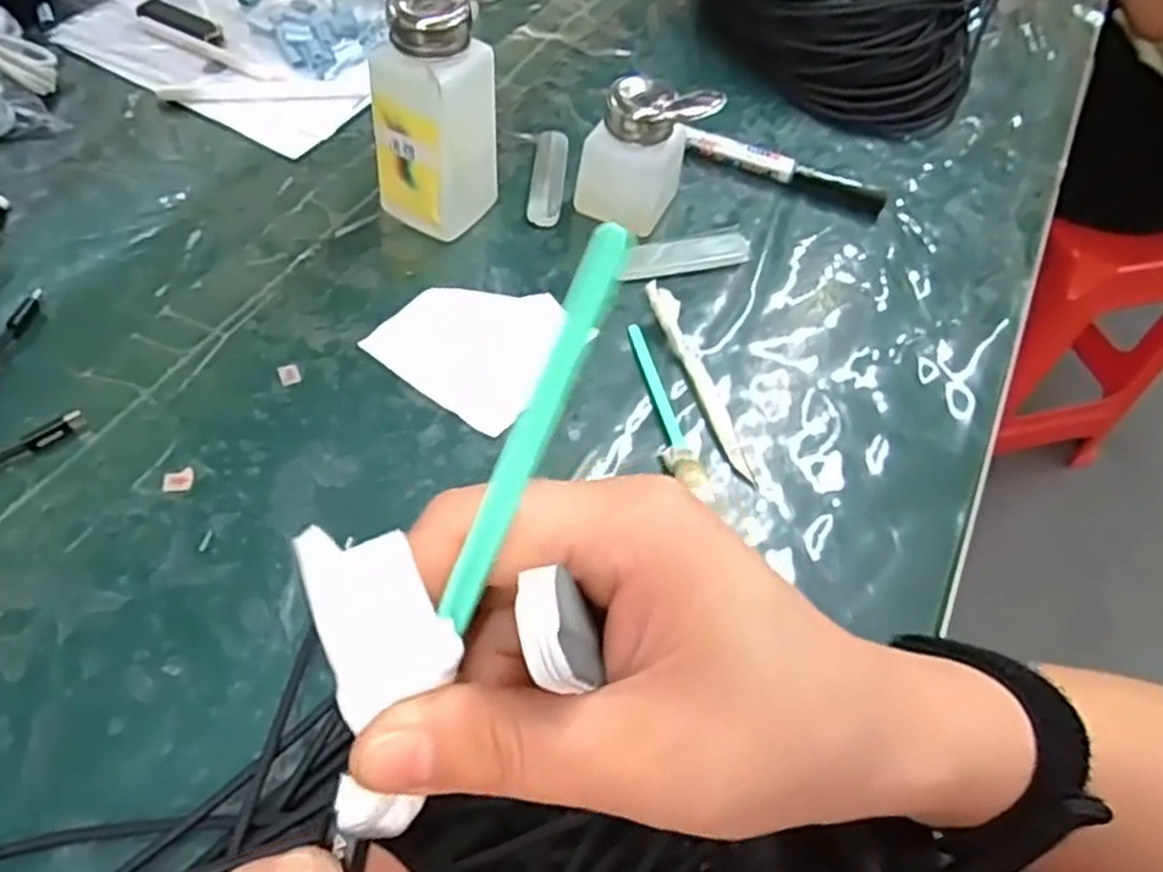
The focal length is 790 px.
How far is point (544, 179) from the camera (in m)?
0.49
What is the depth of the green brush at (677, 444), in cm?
40.5
